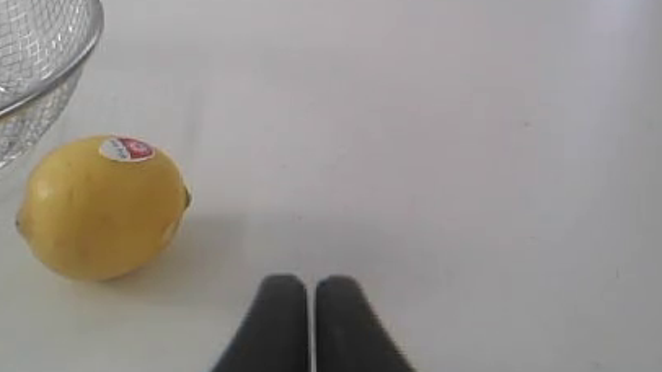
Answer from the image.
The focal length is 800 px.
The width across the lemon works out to 63 mm.
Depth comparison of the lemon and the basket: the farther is the basket.
